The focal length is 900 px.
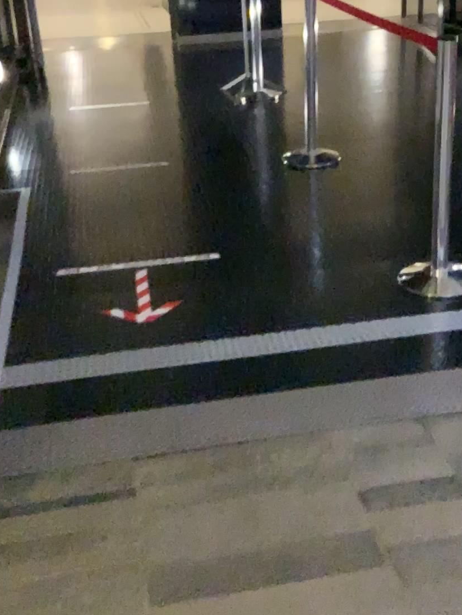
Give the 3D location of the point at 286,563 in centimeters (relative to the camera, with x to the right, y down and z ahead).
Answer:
(14, 65, 229)

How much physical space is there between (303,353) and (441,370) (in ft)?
1.64

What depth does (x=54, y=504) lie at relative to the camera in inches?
102

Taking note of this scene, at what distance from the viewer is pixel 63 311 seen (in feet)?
12.1

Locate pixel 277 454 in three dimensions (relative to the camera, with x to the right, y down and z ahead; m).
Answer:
(0.14, 0.45, 2.75)

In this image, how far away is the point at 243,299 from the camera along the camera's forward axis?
3.71 meters

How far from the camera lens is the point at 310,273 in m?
3.89

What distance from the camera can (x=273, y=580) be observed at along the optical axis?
2.24 metres

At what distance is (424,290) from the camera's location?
3.67 meters

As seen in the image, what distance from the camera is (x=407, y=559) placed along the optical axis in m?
2.26

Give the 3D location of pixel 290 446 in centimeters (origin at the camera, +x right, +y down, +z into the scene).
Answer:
(18, 43, 279)

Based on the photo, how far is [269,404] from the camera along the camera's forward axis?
9.93ft

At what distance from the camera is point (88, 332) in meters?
3.52
